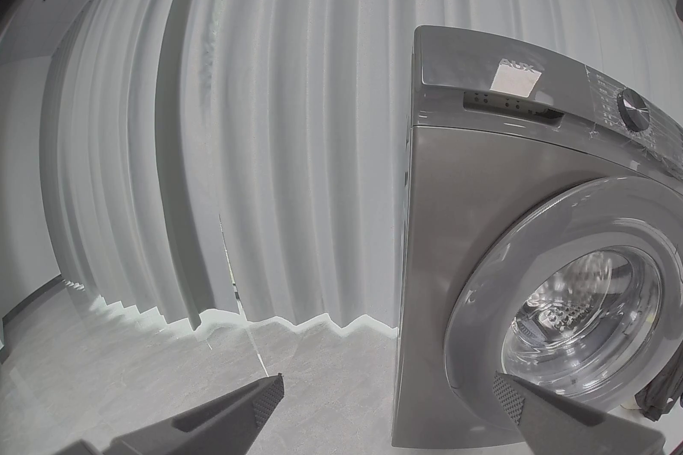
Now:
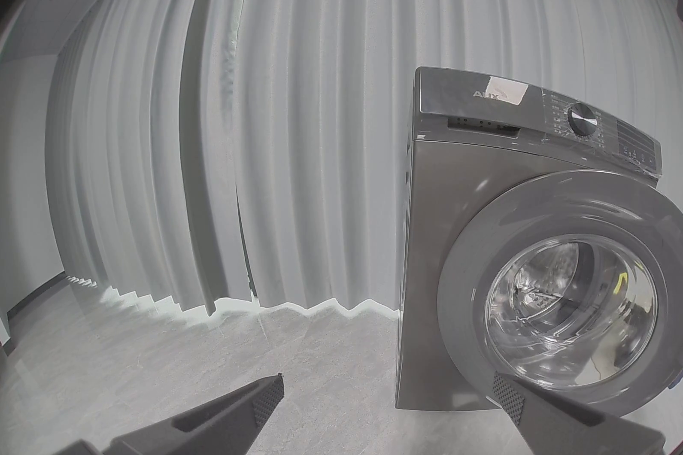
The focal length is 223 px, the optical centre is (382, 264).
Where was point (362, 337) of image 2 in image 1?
[356, 358]
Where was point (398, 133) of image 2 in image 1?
[396, 127]
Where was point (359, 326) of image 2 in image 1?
[353, 344]
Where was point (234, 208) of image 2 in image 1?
[215, 214]
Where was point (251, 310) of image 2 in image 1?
[238, 324]
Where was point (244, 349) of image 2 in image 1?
[228, 369]
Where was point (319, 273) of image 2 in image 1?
[309, 285]
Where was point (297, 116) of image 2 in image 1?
[282, 110]
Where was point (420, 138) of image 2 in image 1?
[423, 122]
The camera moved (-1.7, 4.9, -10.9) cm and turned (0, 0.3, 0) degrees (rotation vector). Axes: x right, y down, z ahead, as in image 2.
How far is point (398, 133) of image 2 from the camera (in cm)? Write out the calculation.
In image 1: (396, 127)
Lens distortion: too large to triangulate
Depth by eye ~ 77.3 cm
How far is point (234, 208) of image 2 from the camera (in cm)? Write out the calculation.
In image 1: (215, 214)
Lens distortion: too large to triangulate
Depth by eye ~ 89.2 cm
